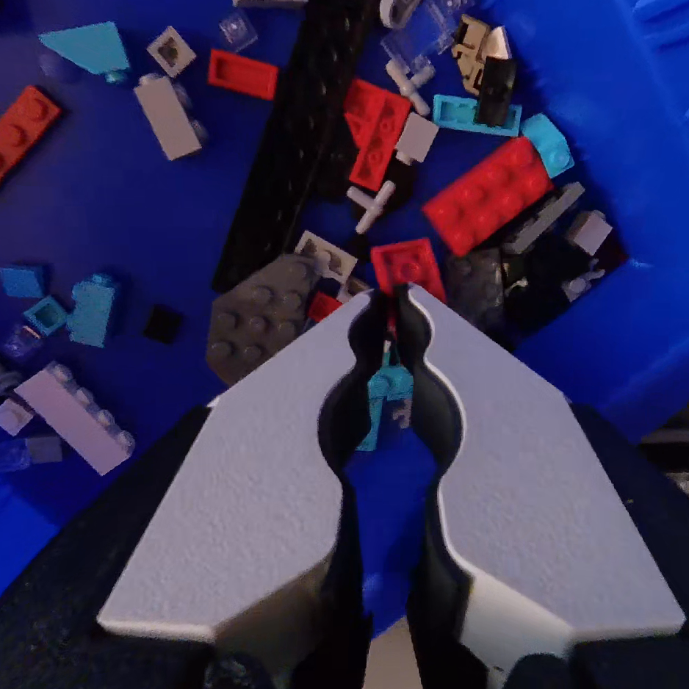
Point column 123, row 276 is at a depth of 16.2 cm.
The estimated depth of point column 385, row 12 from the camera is 14.5 cm.
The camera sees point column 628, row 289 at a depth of 16.3 cm.
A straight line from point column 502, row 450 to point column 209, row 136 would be 11.2 cm long.
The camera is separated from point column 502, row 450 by 8.5 cm.
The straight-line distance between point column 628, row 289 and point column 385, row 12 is 9.8 cm.
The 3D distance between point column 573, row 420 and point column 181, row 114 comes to 10.7 cm.
